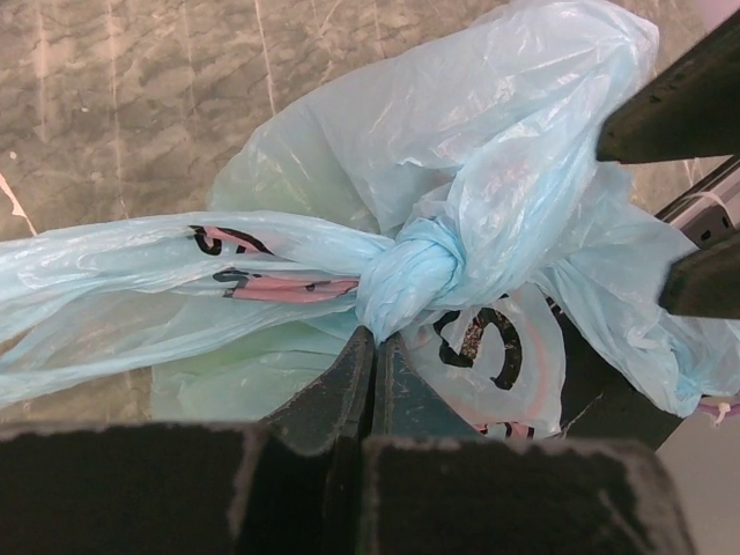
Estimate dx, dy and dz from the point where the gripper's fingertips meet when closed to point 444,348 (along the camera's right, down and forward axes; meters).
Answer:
(0.019, 0.003, 0.002)

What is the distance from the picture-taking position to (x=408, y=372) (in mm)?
104

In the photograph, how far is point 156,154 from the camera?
0.248 metres

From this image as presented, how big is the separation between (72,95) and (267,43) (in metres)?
0.103

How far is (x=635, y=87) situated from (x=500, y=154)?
0.134 feet

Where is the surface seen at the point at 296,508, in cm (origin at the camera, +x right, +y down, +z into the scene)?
(-0.7, 2.2, 4.7)

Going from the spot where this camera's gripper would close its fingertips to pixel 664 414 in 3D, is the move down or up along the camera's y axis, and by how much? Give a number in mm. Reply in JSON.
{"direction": "down", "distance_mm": 81}

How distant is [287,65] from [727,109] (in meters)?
0.229

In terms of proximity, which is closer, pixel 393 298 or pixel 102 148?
pixel 393 298

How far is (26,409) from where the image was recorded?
20.8cm

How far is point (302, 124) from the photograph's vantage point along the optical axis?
0.572 ft

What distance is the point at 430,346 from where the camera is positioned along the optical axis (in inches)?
5.94

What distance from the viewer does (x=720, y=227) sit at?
41.0 centimetres

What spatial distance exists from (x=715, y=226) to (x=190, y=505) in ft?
1.610

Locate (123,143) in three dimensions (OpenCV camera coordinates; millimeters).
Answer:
(-116, -63, 243)

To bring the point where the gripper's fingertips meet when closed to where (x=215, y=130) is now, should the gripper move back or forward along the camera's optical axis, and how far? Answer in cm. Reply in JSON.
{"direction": "forward", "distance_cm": 11.2}

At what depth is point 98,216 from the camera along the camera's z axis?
0.762 feet

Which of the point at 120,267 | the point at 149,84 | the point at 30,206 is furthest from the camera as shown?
the point at 149,84

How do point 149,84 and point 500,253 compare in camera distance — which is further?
point 149,84

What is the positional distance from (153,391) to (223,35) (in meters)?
0.188

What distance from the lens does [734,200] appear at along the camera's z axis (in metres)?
0.439

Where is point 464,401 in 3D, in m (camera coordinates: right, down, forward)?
(0.029, 0.038, 0.149)

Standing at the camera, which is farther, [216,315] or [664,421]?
[664,421]

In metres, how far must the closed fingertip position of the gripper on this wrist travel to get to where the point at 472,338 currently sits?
0.029

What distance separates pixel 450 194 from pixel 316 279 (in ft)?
0.143

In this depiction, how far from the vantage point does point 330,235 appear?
14.1cm

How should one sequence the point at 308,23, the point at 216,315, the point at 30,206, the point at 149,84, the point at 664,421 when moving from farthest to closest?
the point at 664,421, the point at 308,23, the point at 149,84, the point at 30,206, the point at 216,315
